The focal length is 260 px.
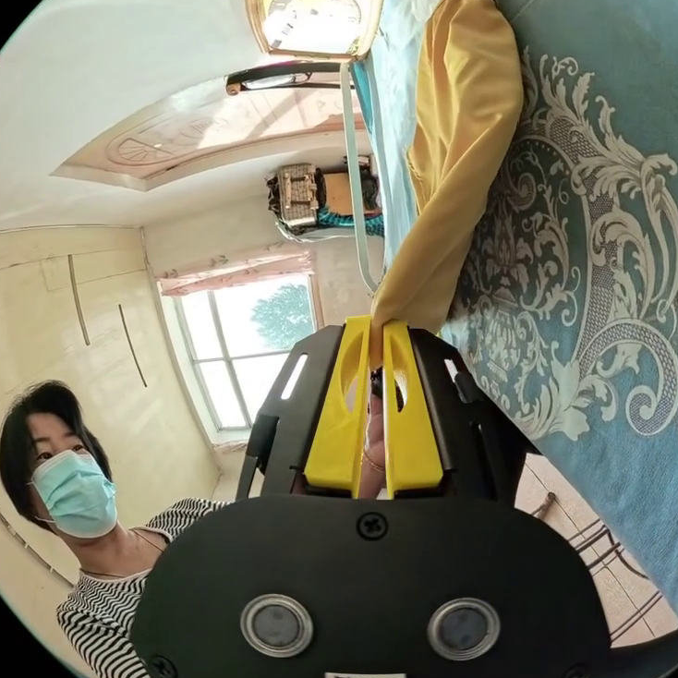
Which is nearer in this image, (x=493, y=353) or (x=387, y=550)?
(x=387, y=550)

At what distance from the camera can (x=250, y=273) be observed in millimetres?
2744

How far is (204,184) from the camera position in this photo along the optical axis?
186.9 centimetres

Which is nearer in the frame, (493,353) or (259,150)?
(493,353)

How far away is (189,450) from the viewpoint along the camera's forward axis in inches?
126.79

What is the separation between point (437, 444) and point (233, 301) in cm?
331.5

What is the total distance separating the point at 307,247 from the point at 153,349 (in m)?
2.33

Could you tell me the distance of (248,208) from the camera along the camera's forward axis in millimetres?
2538

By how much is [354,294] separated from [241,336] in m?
1.55

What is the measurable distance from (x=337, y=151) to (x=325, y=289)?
5.025 ft

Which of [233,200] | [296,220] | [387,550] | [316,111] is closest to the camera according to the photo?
[387,550]

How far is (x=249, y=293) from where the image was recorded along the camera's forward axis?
3.01 meters

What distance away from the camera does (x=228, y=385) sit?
3540 millimetres

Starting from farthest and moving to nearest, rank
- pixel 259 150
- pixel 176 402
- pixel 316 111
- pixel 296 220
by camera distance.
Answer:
pixel 176 402
pixel 296 220
pixel 259 150
pixel 316 111

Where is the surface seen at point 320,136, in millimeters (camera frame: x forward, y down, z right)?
(1500, -1428, -174)

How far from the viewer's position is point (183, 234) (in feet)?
8.61

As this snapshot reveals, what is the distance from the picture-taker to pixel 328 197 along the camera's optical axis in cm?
198.5

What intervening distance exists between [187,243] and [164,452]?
2543 millimetres

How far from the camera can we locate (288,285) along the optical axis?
2976 millimetres

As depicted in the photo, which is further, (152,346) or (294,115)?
(152,346)

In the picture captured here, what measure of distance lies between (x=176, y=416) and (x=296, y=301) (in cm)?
228.9

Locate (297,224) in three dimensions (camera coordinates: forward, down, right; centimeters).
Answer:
(211.8, -98.3, -37.8)

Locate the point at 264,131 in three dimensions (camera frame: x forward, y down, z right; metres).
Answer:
(1.342, -1.341, -0.538)
